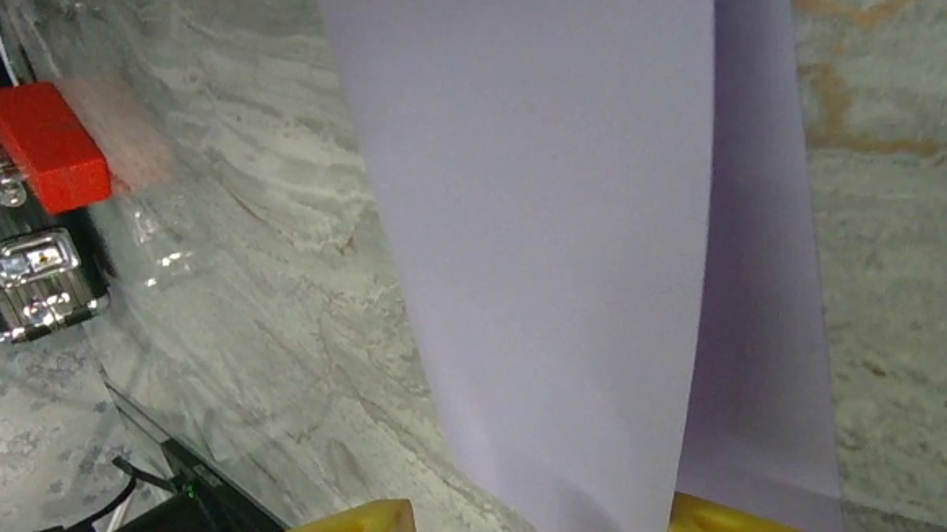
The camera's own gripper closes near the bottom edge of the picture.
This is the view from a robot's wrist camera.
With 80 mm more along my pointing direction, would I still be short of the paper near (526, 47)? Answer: no
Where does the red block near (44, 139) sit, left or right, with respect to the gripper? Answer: Left, as far as I can tell.
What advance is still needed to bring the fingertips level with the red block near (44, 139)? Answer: I'd say 23.7 cm.
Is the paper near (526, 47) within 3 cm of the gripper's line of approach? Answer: no
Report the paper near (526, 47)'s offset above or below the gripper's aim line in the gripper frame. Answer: It's 6.3 cm up in the gripper's frame.
